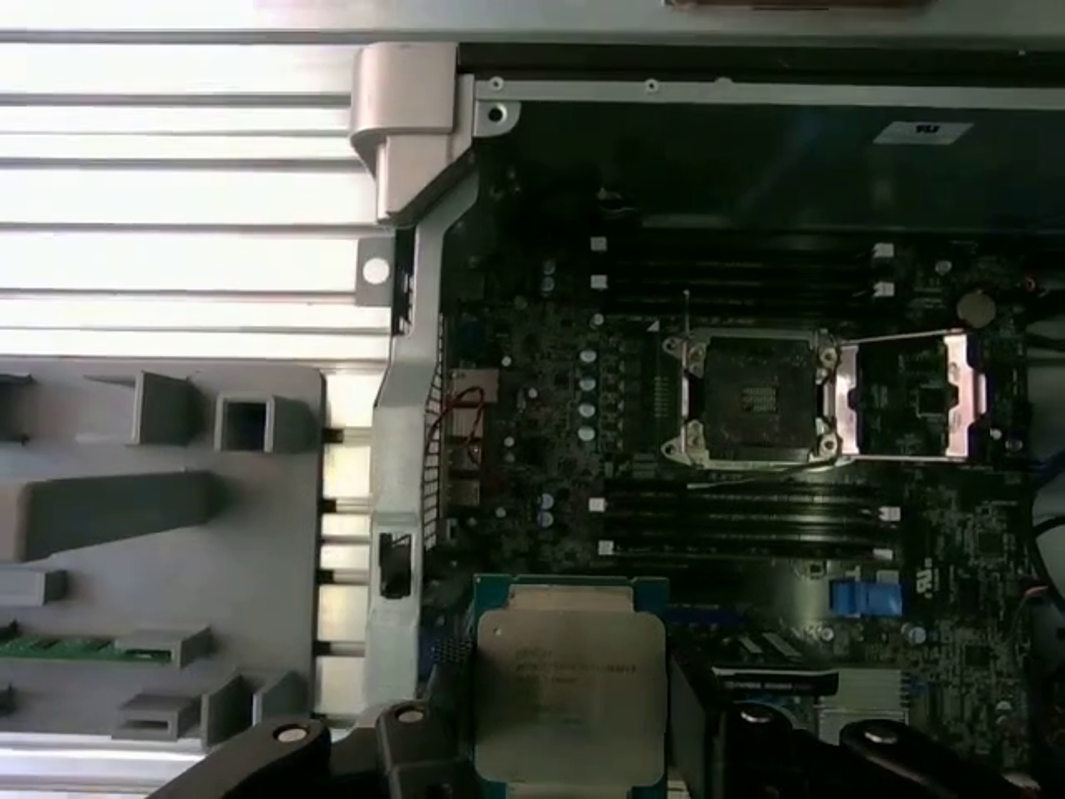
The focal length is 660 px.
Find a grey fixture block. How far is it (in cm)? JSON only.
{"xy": [50, 516], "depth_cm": 24.3}
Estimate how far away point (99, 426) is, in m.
0.375
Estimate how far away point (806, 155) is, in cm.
25.5
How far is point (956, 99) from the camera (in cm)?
20.8
